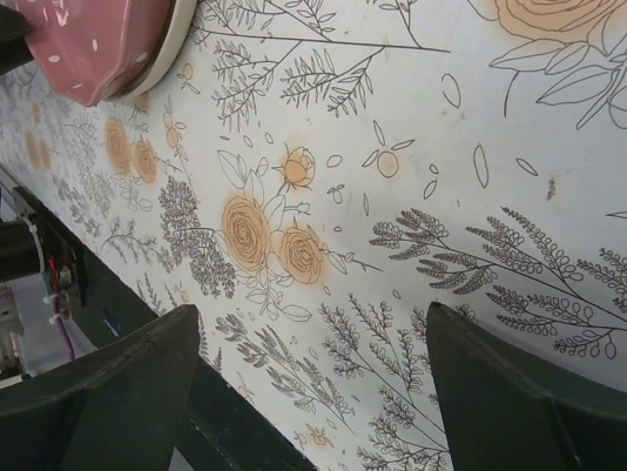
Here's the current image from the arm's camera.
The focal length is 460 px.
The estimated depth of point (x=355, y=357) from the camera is 199 millimeters.
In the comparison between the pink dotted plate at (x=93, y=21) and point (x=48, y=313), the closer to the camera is the pink dotted plate at (x=93, y=21).
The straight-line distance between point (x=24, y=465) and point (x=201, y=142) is 203 millimeters.
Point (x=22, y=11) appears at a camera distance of 302 millimeters.
